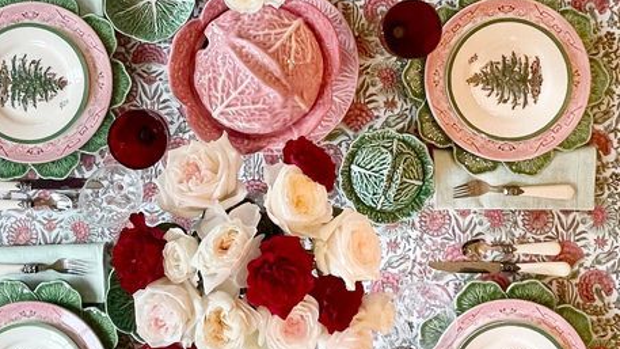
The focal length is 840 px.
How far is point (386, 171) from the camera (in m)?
1.42
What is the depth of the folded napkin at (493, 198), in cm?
147.8
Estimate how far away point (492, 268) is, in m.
1.48
